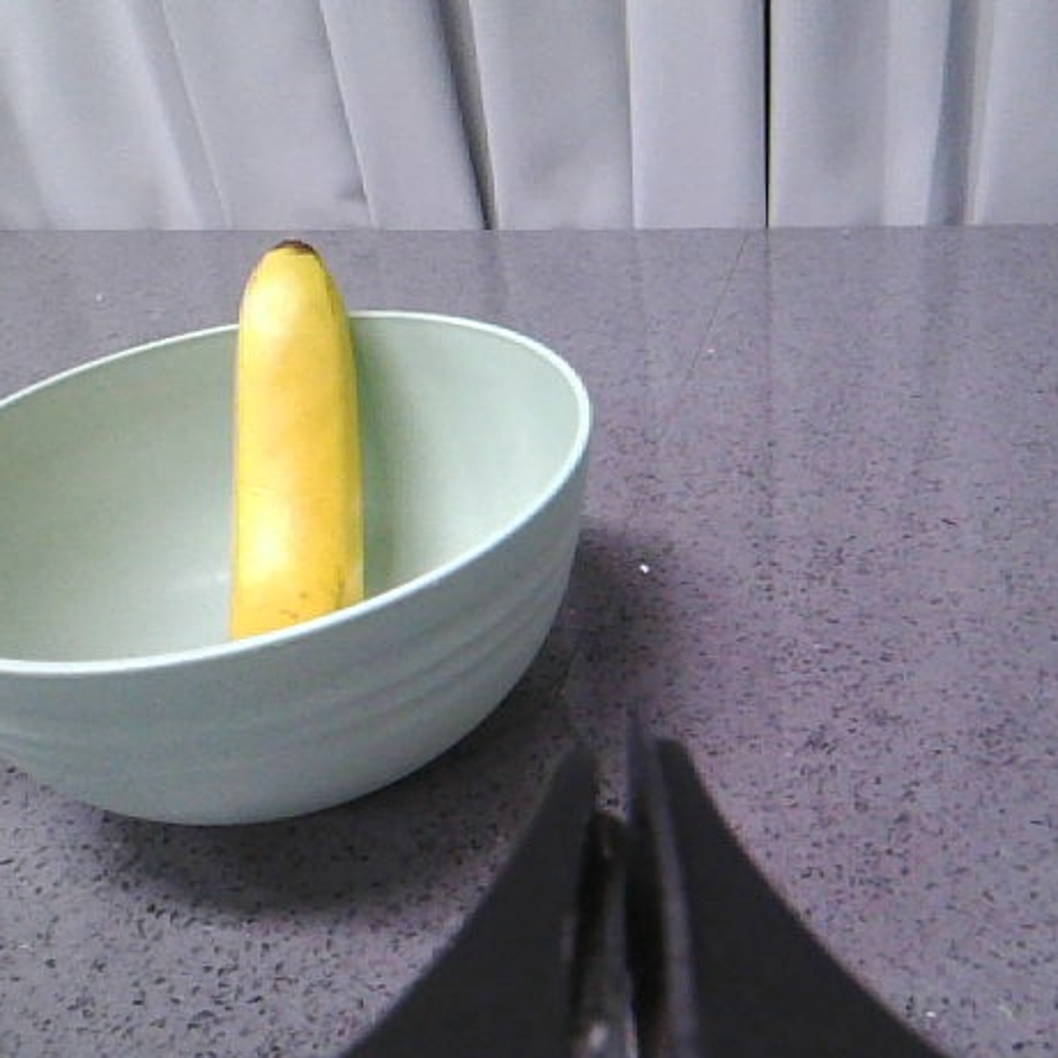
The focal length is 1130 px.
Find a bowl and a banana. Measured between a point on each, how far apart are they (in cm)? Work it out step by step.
Bowl: at (51, 539), depth ≈ 36.4 cm
Banana: at (297, 431), depth ≈ 35.7 cm
Difference in the image plane ≈ 8.7 cm
Depth difference = 36.4 − 35.7 = 0.7 cm
Total distance = √(difference in the image plane² + depth difference²) = √(8.7² + 0.7²) = 8.7 cm
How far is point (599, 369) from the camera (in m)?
0.569
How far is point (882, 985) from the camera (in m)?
0.265
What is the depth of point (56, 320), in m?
0.690
